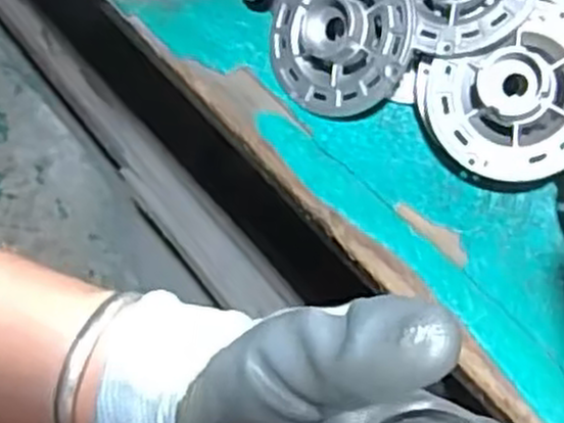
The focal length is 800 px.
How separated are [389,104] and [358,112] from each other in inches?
1.21

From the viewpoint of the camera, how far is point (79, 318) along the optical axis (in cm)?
32.3

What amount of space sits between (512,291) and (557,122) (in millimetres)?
103

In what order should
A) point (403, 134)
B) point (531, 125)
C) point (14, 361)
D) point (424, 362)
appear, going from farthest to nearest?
point (403, 134) > point (531, 125) > point (14, 361) > point (424, 362)

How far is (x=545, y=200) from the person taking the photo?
487 mm

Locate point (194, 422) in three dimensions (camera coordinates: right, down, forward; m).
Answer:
(-0.028, 0.071, 0.291)

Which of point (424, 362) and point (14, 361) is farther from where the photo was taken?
point (14, 361)

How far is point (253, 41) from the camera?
0.577 meters

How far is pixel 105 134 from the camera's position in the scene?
1165 mm

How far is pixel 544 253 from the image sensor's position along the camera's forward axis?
1.543 feet

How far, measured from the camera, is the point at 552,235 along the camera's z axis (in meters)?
0.476

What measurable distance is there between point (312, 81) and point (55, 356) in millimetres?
271

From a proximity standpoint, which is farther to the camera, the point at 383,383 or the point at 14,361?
the point at 14,361

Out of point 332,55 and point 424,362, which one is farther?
point 332,55

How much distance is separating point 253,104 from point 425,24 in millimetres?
130

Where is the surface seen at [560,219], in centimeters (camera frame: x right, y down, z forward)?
(17.2, 0.5, 48.1)

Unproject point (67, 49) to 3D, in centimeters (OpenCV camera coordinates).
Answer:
(-31.3, -24.3, 122.9)

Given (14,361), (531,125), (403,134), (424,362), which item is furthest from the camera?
(403,134)

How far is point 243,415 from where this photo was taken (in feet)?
0.850

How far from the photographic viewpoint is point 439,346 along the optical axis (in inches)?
8.34

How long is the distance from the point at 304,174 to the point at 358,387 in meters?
0.300

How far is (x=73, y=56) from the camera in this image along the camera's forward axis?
122.5 cm

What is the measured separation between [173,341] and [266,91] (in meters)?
0.275
